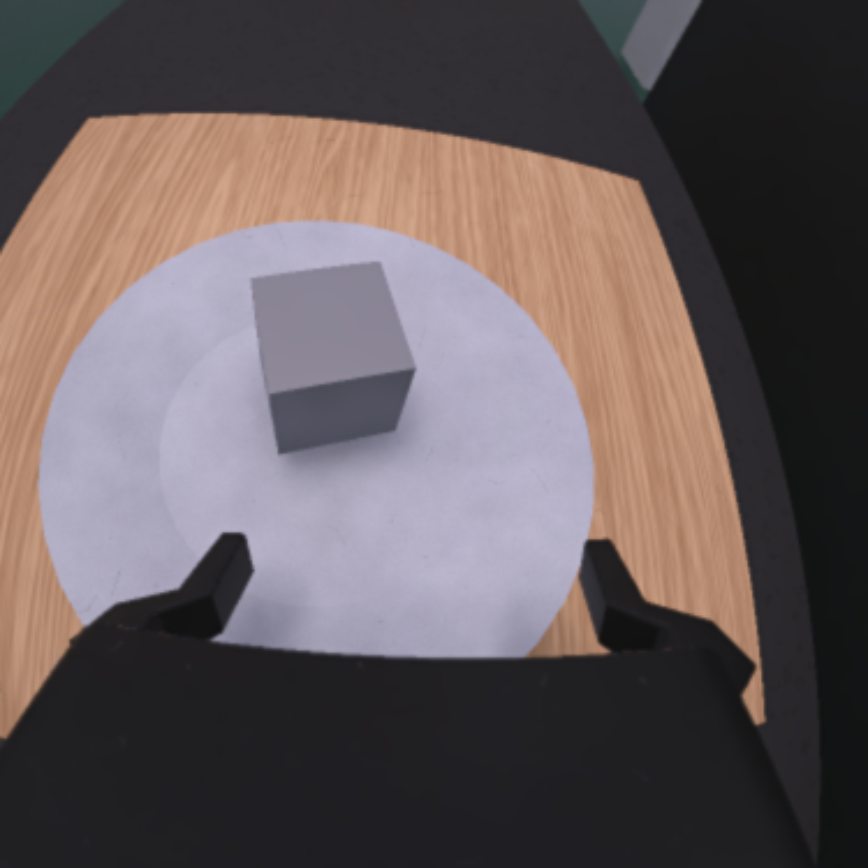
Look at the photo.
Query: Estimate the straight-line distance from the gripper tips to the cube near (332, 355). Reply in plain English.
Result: It's 66 millimetres.
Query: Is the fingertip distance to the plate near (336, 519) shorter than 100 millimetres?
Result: Yes.
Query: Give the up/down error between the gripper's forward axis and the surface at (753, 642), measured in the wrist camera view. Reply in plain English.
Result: Just 85 millimetres down.
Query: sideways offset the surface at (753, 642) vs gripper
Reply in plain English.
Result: My estimate is 141 millimetres right.
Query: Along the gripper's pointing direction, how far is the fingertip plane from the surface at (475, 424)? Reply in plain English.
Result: 88 millimetres.
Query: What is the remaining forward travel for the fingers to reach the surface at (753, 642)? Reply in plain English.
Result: Around 47 millimetres to go.
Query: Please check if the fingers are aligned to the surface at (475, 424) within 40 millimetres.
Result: Yes.
